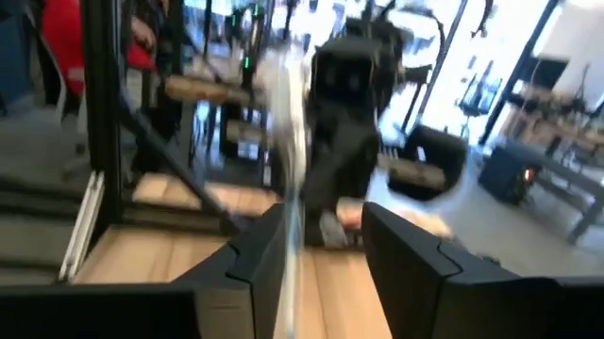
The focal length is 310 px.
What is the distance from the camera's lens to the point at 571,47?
11.220 feet

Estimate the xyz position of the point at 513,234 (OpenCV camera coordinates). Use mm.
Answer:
(1747, 559, 2485)

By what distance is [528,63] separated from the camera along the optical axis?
3419mm

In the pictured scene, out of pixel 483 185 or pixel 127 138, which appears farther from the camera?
pixel 483 185

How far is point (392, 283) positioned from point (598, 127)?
13.353ft

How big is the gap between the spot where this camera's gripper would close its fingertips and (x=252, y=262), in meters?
0.05

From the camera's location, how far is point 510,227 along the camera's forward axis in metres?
2.58

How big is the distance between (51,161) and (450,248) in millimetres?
2457

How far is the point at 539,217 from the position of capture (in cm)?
286.0

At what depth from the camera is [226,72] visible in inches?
64.18

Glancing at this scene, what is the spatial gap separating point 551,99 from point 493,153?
87.8cm

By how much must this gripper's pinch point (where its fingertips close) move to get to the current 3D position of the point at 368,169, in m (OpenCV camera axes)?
(0.039, -0.016, 0.114)

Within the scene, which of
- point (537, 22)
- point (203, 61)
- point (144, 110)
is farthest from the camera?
point (537, 22)

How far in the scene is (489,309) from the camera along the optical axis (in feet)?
0.15

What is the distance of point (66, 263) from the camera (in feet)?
1.44

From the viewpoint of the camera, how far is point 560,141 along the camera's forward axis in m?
3.02

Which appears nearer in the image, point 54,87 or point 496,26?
point 54,87

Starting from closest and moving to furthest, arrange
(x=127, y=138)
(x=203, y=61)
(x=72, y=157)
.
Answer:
(x=127, y=138), (x=203, y=61), (x=72, y=157)

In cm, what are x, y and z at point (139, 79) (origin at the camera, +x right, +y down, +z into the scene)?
(-75.3, -40.8, 142.5)

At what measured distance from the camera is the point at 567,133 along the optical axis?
2837 mm

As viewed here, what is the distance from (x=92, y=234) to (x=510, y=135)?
4065 millimetres

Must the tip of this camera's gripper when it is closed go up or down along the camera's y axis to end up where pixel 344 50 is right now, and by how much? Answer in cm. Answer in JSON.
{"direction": "up", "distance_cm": 10.2}

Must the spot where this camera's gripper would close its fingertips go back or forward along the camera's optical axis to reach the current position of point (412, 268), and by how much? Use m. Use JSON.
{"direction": "back", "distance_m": 0.039}

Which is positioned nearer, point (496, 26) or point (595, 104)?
point (595, 104)

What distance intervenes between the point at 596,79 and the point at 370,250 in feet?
14.44

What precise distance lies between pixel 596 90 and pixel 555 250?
1.91 m

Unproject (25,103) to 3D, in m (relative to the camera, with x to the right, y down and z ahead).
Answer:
(-2.223, -0.515, 2.454)
